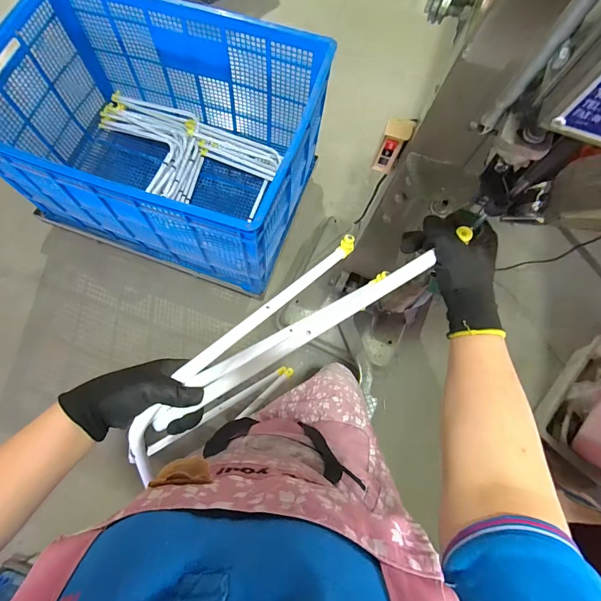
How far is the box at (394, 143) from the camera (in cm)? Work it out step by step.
Opposite edges: (404, 118), (382, 173)
True size ≈ 11.7 cm
Size in pixels = √((404 − 382)² + (173 − 118)²) = 59 px
Focal length ≈ 350 px
Distance = focal length × true size / size in pixels = 350 × 11.7 / 59 = 69.4 cm
